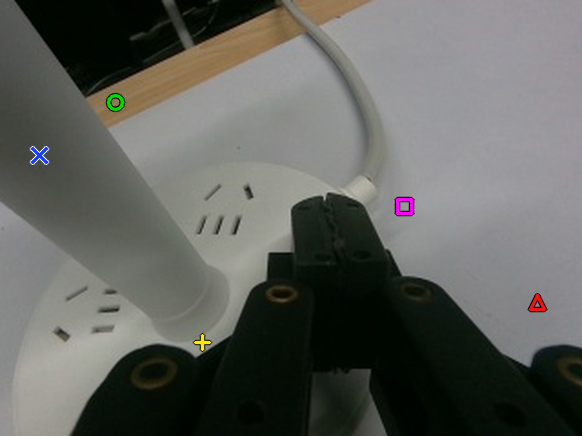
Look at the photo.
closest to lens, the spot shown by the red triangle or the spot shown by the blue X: spot shown by the blue X
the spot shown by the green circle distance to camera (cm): 29.9
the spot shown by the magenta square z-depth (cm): 15.4
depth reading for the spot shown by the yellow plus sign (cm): 10.6
